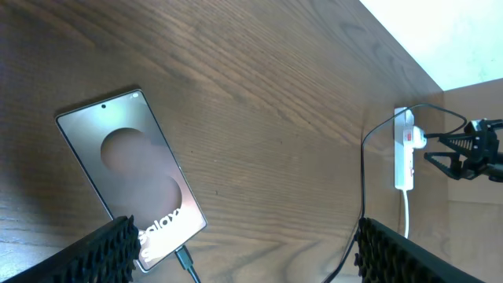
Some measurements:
Q1. Estimate the left/right move needed to align the gripper with the phone at (111, 130). In mm, please. Just the number. Count right as positive.
A1. -129

Q2. If the hand keeps moving straight where it points, how far until the fingertips are level with the phone at (111, 130) in mm? Just the number.
A2. 141

